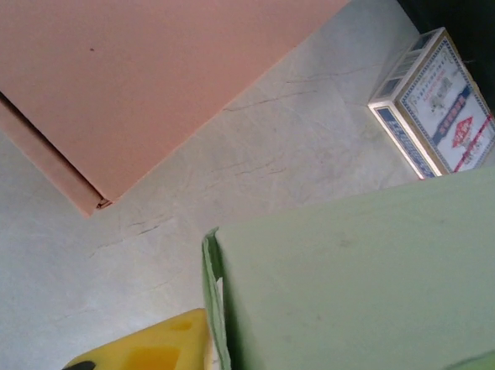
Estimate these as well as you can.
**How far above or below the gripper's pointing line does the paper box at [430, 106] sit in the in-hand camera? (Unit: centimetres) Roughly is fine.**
Nudge it 4 cm up.

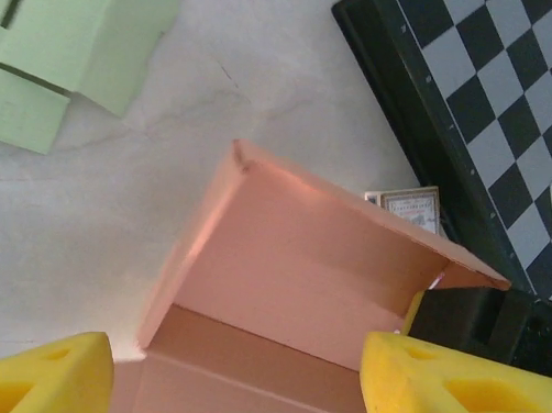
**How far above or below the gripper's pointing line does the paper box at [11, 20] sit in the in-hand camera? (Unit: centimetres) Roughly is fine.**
Nudge it 6 cm up.

